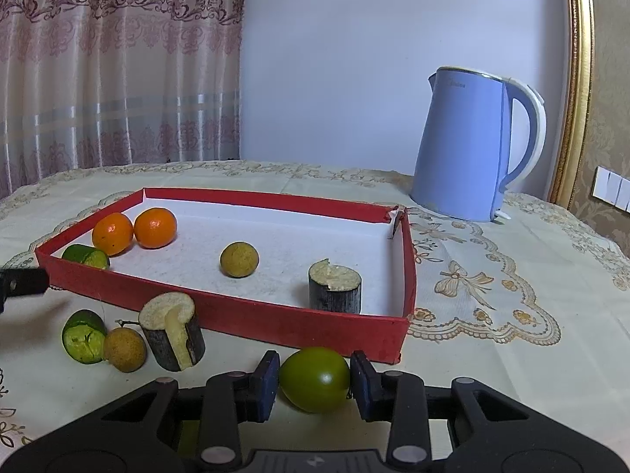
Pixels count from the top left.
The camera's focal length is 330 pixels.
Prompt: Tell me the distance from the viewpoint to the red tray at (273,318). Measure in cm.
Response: 18.5 centimetres

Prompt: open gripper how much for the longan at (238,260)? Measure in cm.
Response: 3.2 centimetres

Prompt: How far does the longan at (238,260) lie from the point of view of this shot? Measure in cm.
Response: 25.0 centimetres

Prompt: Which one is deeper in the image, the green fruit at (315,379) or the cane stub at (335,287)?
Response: The cane stub

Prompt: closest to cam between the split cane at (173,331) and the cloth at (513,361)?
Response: The split cane

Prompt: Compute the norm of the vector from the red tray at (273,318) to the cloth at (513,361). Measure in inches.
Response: 6.6 inches

